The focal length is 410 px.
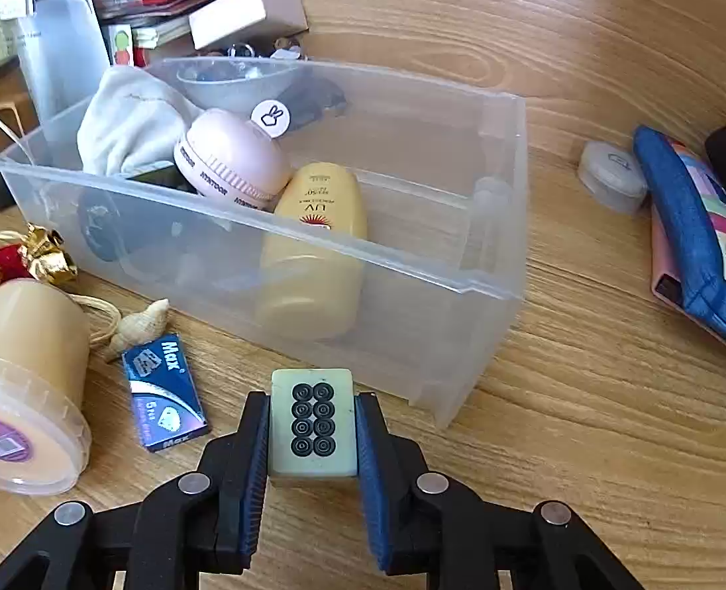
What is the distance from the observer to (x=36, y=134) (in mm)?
167

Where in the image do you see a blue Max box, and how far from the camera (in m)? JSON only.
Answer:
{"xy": [165, 393], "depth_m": 0.143}

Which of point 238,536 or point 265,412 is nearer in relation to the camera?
point 238,536

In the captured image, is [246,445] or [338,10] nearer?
[246,445]

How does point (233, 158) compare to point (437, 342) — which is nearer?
point (437, 342)

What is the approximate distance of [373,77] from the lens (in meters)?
0.217

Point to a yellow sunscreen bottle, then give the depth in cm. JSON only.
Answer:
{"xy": [314, 244], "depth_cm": 10.9}

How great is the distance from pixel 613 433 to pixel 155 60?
1.285ft

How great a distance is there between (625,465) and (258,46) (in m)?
0.368

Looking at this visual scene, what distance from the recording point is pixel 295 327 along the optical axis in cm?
14.7

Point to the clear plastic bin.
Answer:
(480, 290)

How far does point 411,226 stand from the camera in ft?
0.771

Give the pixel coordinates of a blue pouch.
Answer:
(712, 244)

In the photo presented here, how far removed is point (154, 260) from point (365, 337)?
0.091 meters

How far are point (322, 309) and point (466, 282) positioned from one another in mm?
51

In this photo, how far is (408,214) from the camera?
242 millimetres

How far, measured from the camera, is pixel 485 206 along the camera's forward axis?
23.3 cm

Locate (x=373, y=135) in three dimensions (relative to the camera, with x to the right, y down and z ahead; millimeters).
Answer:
(9, -101, 246)

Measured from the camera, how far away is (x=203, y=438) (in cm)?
14.0

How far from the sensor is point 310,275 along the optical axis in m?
0.121

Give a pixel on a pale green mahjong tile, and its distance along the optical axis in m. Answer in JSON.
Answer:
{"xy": [312, 422], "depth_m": 0.110}

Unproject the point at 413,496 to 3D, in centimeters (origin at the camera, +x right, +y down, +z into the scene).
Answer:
(1.1, 4.0, 7.5)

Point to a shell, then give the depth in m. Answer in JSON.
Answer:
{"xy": [139, 323], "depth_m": 0.157}
